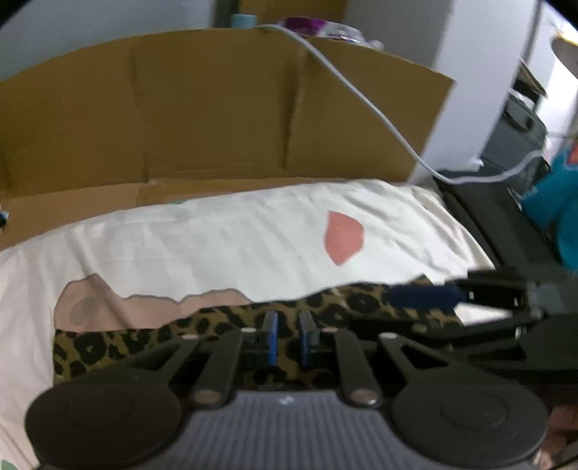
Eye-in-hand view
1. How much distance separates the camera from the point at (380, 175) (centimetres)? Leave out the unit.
43.1
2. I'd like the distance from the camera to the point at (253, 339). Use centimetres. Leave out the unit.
10.1
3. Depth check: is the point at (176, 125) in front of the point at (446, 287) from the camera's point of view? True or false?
false
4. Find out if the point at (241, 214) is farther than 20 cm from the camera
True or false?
true
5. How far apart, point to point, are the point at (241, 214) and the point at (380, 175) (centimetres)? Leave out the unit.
25.4
